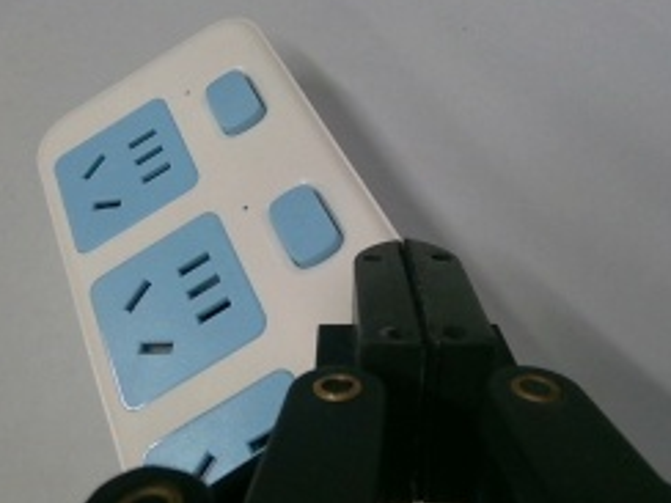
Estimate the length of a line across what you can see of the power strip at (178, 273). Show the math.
Real span: about 6.8 cm
Edge pixels: (87, 334), (346, 162)
Apparent span = sqrt((346 - 87)^2 + (334 - 162)^2) = 311 px
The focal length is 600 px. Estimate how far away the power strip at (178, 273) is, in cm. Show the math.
Distance from the camera = focal length * real span / apparent span = 600 * 6.8 / 311 = 13.1 cm
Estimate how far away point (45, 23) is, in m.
0.238
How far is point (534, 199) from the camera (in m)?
0.145
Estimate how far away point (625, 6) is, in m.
0.160
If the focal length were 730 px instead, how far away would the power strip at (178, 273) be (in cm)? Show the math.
Distance from the camera = focal length * real span / apparent span = 730 * 6.8 / 311 = 16.0 cm
